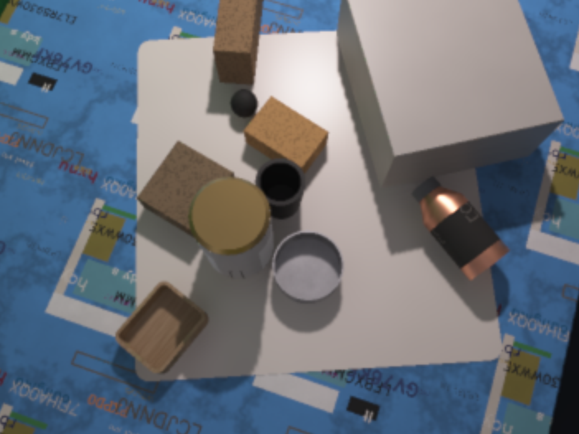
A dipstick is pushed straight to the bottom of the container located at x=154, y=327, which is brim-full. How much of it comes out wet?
21 mm
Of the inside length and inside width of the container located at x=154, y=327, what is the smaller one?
54 mm
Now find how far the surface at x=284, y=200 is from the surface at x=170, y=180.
124 mm
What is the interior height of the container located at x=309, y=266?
22 mm
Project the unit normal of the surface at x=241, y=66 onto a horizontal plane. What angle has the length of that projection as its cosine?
0°
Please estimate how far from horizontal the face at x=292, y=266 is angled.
0°
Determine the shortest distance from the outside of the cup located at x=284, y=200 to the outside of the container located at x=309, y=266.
24 mm
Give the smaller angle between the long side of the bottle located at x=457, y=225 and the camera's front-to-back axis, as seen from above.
36°
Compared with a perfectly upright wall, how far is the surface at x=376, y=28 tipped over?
90°
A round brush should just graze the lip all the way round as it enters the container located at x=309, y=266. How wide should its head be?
69 mm
